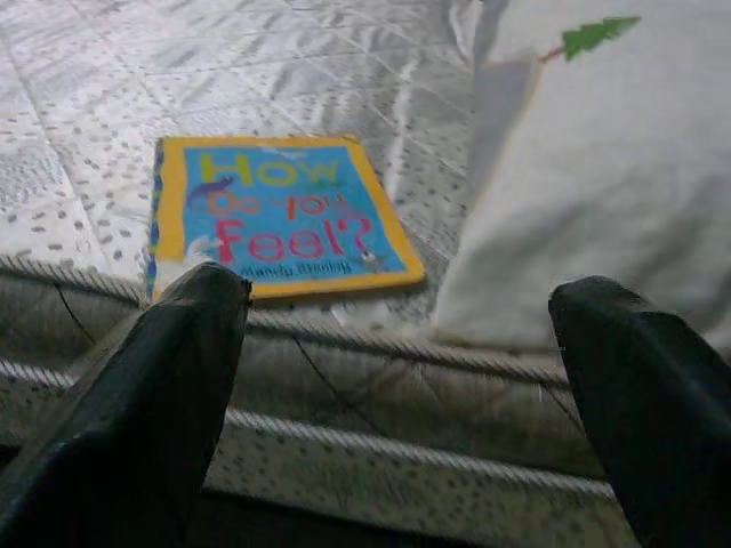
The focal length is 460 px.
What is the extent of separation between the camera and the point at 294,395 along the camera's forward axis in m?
0.282

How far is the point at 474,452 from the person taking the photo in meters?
0.281

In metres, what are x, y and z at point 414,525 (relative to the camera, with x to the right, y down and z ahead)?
(0.036, 0.210, 0.378)

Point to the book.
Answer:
(281, 215)

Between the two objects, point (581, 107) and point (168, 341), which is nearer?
point (168, 341)

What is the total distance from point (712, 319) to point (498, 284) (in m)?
0.108

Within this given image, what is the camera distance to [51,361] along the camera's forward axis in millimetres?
297

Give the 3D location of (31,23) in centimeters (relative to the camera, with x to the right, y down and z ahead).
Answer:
(-42.7, -31.0, 58.4)

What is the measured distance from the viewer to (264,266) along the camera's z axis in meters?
0.294

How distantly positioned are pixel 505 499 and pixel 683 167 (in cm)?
22.8

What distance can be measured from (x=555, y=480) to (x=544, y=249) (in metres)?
0.141

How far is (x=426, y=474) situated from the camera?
0.305 metres

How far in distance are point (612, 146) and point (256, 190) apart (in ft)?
0.792

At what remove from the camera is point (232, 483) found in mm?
380

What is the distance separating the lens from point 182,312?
7.4cm

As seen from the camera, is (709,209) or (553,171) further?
(553,171)

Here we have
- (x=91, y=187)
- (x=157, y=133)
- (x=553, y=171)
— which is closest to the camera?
(x=553, y=171)

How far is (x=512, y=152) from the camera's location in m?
0.286
